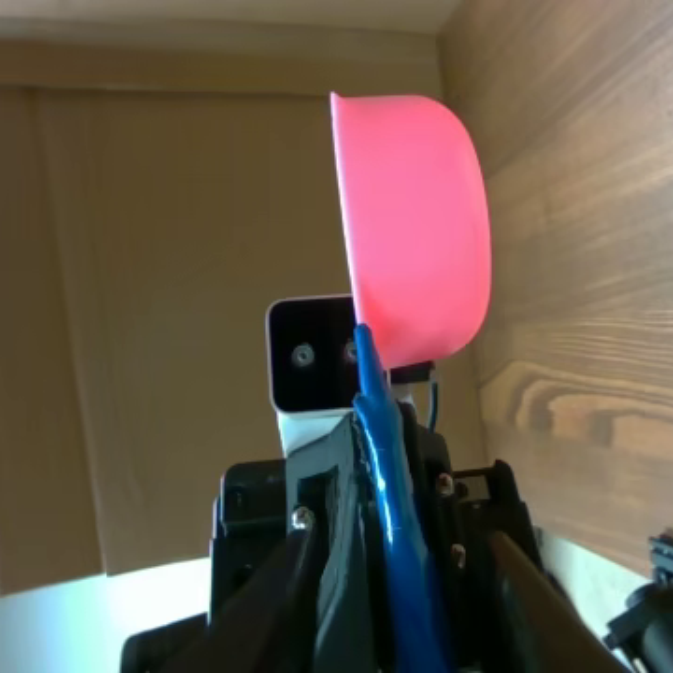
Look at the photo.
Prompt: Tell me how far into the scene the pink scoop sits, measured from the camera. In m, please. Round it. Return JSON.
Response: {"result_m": 0.13}

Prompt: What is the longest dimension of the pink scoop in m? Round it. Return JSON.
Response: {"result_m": 0.06}

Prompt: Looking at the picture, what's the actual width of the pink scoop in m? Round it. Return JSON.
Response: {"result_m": 0.03}

